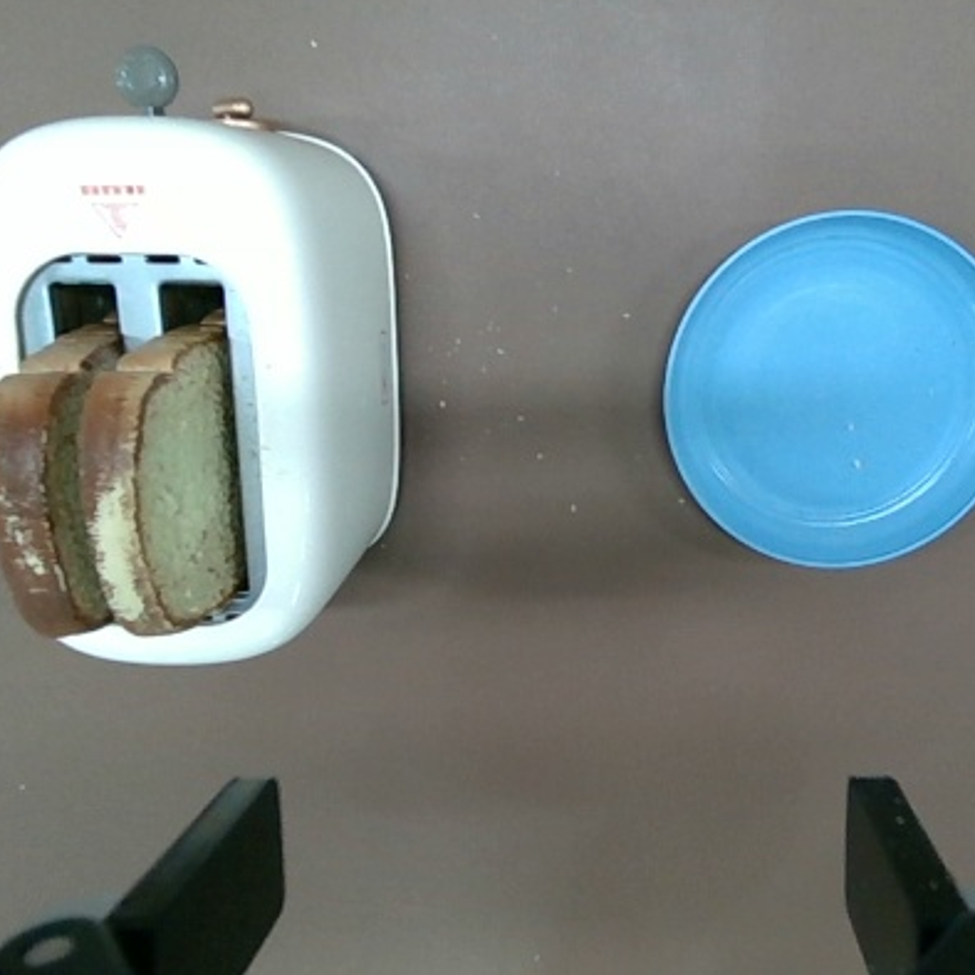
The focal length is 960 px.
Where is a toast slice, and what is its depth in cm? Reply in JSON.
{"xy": [33, 409], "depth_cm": 31.8}
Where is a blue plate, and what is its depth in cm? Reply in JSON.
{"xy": [847, 372], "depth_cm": 54.1}
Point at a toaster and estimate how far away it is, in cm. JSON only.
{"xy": [149, 219], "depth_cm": 35.7}
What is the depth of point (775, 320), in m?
0.532
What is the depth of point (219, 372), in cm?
37.4
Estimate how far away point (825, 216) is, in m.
0.501
